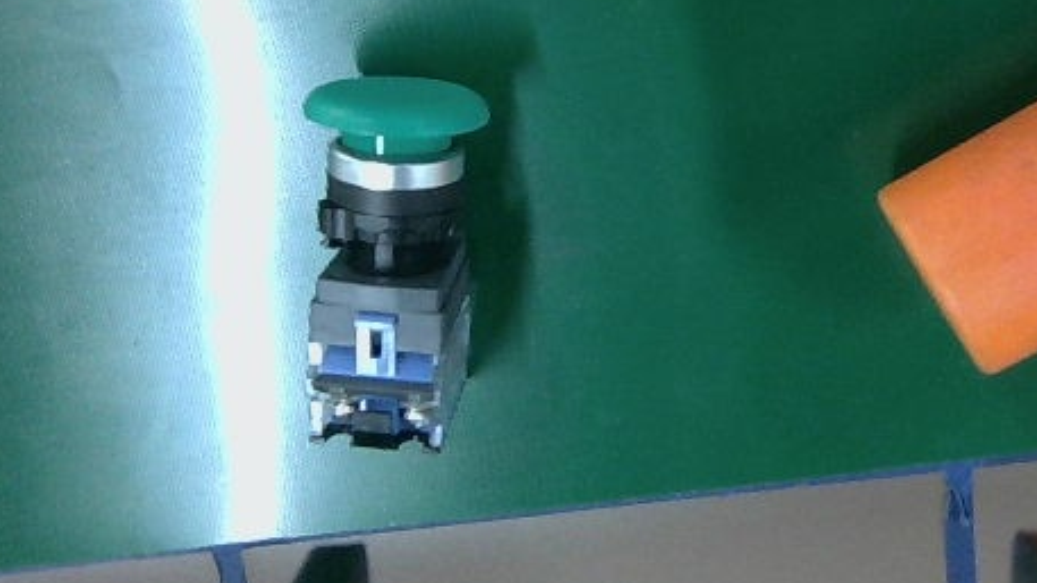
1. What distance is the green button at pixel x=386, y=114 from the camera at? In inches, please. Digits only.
8.4
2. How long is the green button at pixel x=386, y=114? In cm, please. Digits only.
3.7
